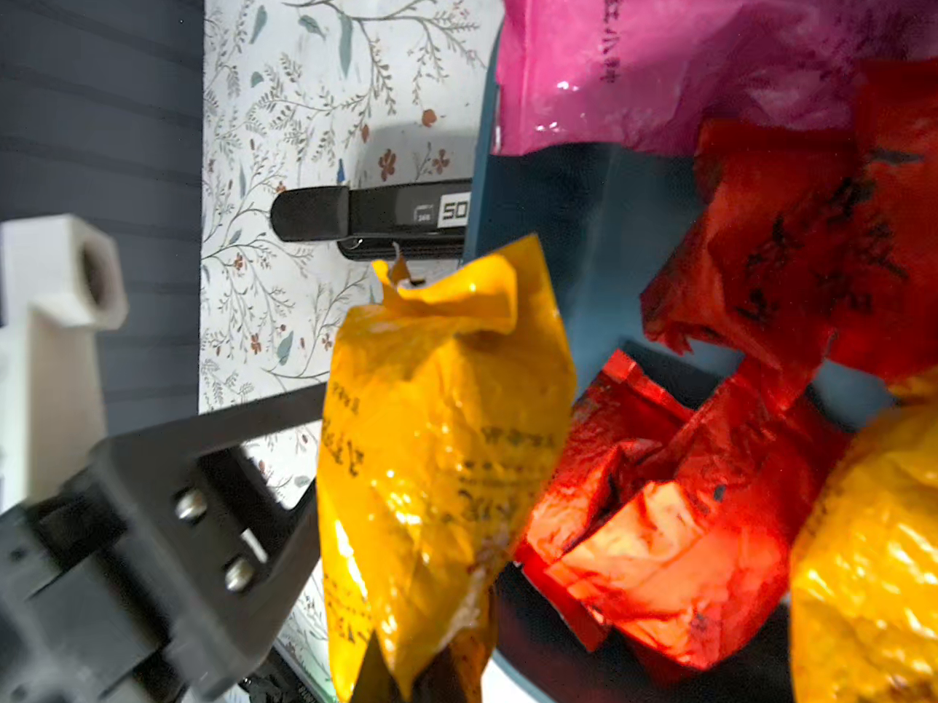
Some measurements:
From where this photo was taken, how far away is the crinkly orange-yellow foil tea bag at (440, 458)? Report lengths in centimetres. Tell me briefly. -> Approximately 7.1 cm.
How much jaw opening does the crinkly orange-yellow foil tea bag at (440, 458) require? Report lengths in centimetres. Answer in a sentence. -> I'd say 4.1 cm.
